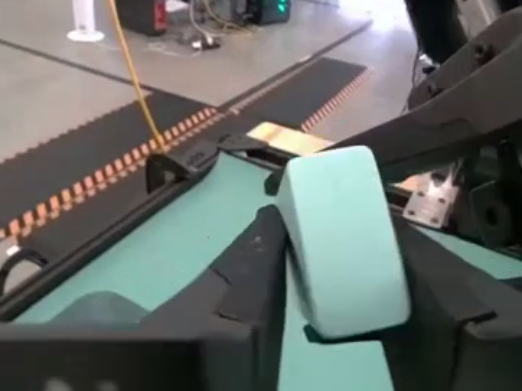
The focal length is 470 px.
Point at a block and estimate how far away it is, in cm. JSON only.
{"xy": [343, 238], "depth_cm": 8.4}
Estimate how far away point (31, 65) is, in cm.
326.9
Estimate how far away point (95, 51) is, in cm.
360.0
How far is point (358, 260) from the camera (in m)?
0.08
